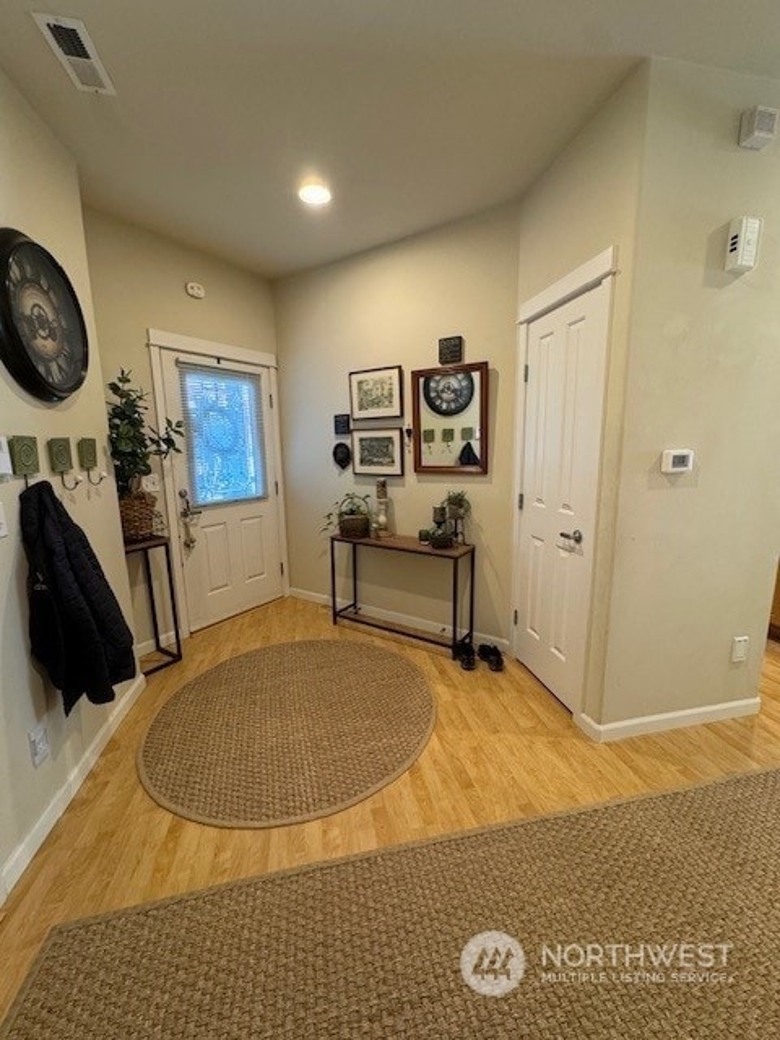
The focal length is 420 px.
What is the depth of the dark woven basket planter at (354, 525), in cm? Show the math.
Endpoints: (338, 526), (370, 526)
Real size ≈ 24.0 cm
Size in pixels = 370 - 338 = 32 px
Depth = focal length × real size / size in pixels = 420 × 24.0 / 32 = 315.0 cm
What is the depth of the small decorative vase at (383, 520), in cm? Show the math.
Endpoints: (381, 498), (382, 538)
Real size ≈ 30.0 cm
Size in pixels = √((382 - 381)² + (538 - 498)²) = 40 px
Depth = focal length × real size / size in pixels = 420 × 30.0 / 40 = 315.0 cm
